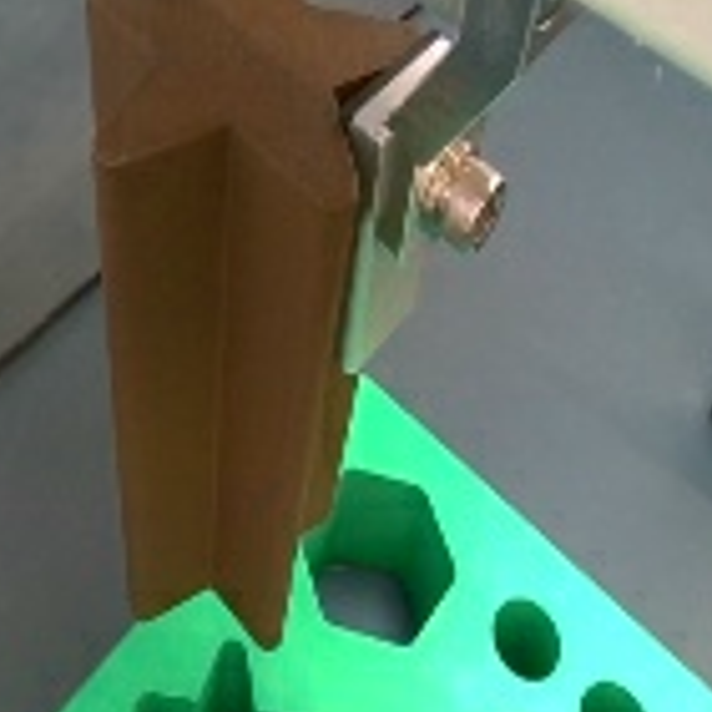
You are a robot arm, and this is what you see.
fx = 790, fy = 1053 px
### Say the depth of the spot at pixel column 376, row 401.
30.8 cm

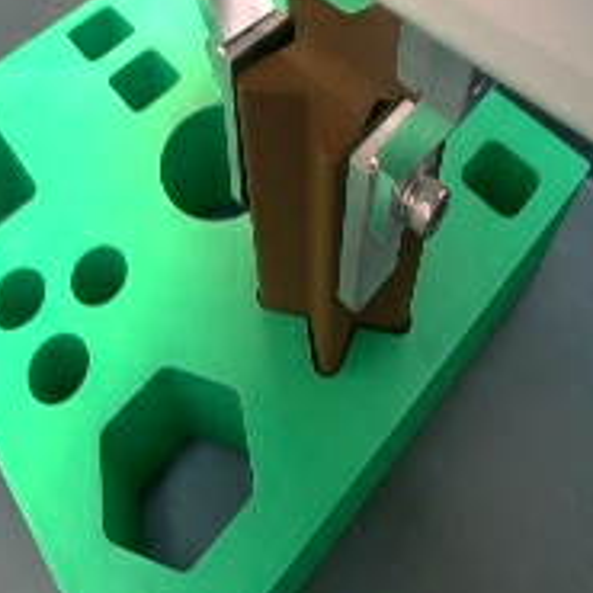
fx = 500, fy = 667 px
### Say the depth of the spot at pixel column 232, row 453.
21.3 cm

